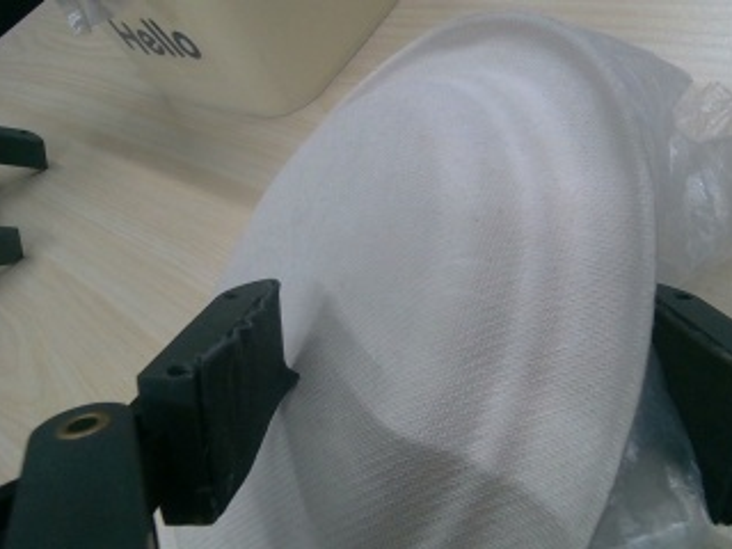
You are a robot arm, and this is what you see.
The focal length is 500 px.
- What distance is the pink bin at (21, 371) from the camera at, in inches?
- No pink bin visible.
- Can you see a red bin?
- No.
